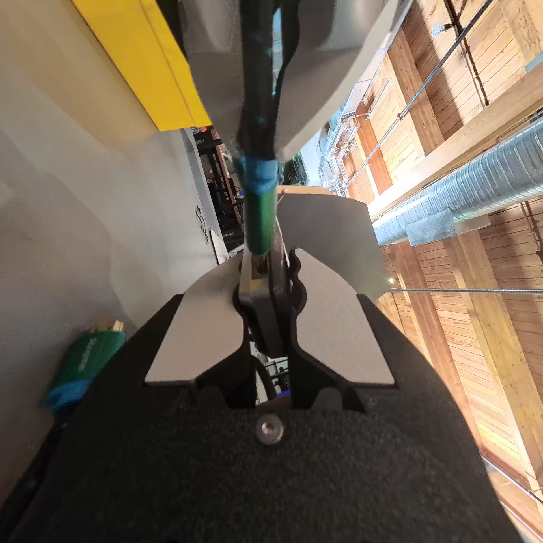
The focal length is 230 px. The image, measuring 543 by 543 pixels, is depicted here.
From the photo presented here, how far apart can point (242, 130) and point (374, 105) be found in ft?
16.80

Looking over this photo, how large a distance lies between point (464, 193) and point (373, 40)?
2.57 metres

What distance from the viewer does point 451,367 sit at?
3.94 metres

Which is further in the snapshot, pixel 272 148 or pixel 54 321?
pixel 54 321

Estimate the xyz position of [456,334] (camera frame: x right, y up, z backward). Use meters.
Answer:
(3.005, -1.015, -3.693)

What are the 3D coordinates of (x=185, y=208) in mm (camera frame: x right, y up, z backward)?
(-129, 94, -343)

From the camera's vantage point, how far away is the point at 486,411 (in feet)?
11.69

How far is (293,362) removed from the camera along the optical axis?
74 mm

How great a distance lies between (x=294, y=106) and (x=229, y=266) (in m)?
0.07

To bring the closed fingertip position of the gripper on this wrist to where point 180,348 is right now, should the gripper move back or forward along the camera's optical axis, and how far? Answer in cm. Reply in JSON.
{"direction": "back", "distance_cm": 7.3}

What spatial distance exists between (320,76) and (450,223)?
270.6 centimetres

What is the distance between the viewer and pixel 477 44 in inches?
89.96

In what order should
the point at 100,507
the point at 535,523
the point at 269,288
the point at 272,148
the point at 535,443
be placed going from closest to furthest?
1. the point at 100,507
2. the point at 272,148
3. the point at 269,288
4. the point at 535,443
5. the point at 535,523

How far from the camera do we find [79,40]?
17.6cm

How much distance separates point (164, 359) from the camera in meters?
0.07

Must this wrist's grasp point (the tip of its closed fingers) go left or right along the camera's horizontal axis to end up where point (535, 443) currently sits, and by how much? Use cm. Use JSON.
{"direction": "right", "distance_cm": 308.2}

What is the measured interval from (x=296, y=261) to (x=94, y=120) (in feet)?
0.59

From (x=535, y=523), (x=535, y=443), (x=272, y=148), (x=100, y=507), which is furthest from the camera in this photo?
(x=535, y=523)

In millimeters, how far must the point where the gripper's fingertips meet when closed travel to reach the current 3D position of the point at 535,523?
5505

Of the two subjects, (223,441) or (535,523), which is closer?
(223,441)

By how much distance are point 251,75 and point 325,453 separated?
0.08m

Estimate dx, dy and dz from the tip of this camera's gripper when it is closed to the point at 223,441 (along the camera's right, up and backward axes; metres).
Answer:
(-0.009, -0.045, 0.096)

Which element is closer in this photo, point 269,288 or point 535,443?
point 269,288

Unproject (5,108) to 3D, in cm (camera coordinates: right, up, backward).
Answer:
(-11.4, 7.0, -9.7)

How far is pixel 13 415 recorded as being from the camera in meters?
0.07

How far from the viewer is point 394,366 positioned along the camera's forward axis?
0.218 ft

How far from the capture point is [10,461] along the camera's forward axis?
0.07m
